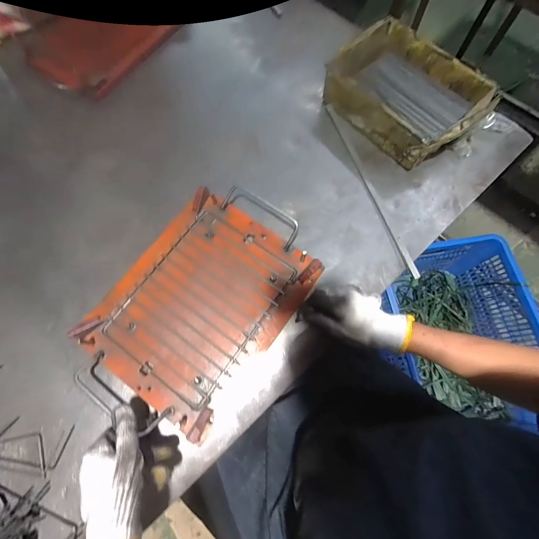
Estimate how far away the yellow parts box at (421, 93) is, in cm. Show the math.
Opposite edges: (350, 41), (463, 136)
True size ≈ 26.2 cm
Apparent size = √((463 - 350)² + (136 - 41)²) = 148 px
Focal length ≈ 290 px
Distance = focal length × true size / apparent size = 290 × 26.2 / 148 = 51.3 cm
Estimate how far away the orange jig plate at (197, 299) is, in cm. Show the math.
Opposite edges: (268, 202), (121, 403)
True size ≈ 37.0 cm
Apparent size = √((268 - 121)² + (403 - 202)²) = 249 px
Distance = focal length × true size / apparent size = 290 × 37.0 / 249 = 43.1 cm
